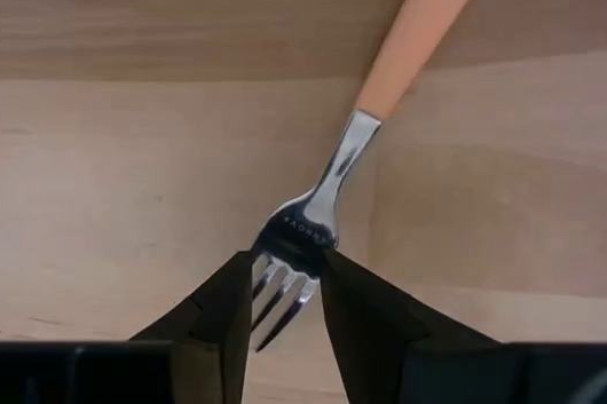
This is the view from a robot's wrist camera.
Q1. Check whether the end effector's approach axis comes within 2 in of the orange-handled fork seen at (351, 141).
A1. Yes.

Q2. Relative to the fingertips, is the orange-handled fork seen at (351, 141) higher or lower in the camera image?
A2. Higher.

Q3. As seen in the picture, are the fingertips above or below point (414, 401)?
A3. Above.

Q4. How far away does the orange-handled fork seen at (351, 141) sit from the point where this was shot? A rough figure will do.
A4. 5 in.

